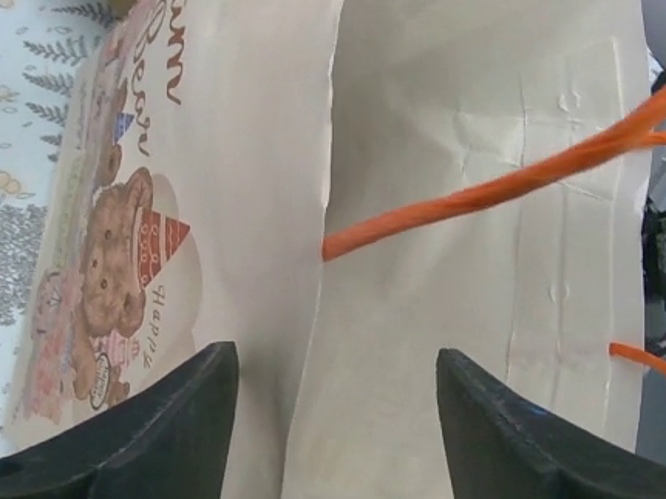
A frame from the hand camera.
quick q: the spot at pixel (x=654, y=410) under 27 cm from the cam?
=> no
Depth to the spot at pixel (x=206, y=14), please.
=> 18.0 cm
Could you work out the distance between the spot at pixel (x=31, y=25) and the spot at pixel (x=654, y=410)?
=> 60.6 cm
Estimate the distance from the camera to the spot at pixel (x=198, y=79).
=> 17.7 cm
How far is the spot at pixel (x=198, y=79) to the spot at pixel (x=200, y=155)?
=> 2.2 cm
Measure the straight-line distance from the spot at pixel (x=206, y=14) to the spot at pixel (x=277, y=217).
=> 7.6 cm
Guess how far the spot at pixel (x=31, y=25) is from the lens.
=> 37.0 cm
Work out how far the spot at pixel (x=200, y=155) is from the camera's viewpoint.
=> 17.3 cm
